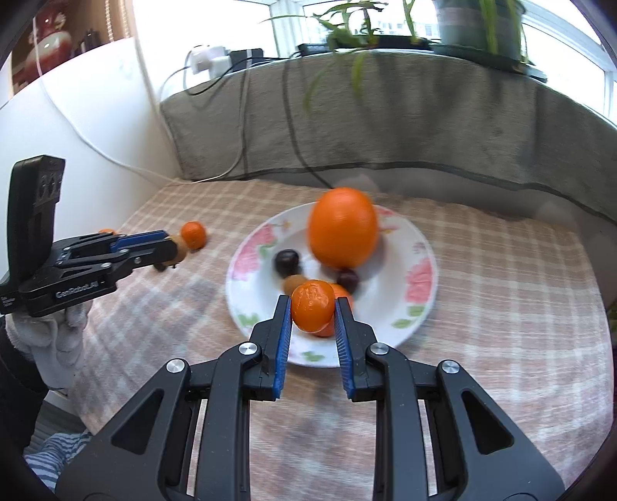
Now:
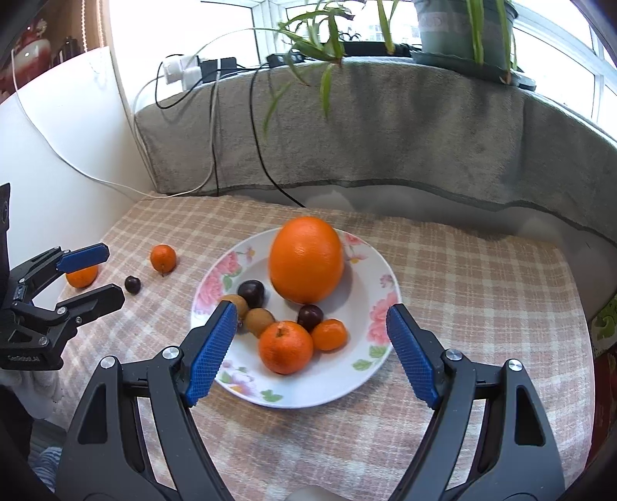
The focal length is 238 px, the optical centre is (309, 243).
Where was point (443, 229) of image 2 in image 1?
[466, 210]
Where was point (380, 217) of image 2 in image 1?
[407, 198]
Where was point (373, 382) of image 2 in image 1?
[411, 346]
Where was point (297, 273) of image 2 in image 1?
[338, 236]
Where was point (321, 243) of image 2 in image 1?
[358, 211]
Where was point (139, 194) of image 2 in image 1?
[164, 180]
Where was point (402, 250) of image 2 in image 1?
[429, 226]
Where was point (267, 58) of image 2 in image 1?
[298, 47]
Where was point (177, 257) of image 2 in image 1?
[207, 235]
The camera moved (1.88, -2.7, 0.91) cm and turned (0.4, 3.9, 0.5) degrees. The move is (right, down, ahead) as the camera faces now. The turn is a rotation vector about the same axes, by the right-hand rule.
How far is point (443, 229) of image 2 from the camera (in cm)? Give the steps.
Same point in image 1: (466, 210)
Lens distortion: too large to triangulate
Estimated depth ≈ 27.2 cm
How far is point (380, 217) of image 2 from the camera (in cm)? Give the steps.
Same point in image 1: (407, 198)
Lens distortion: too large to triangulate
Estimated depth ≈ 30.2 cm
